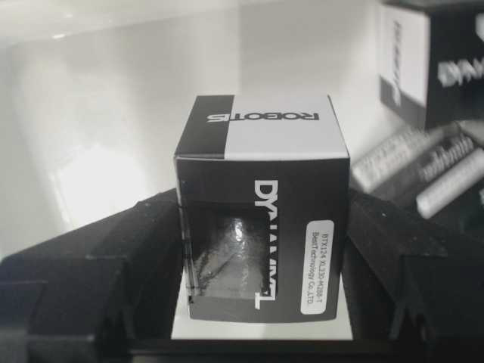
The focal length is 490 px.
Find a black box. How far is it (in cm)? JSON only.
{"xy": [262, 162], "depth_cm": 12.4}
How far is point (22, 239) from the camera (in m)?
0.27
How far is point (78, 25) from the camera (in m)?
0.23
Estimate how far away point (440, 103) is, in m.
0.20
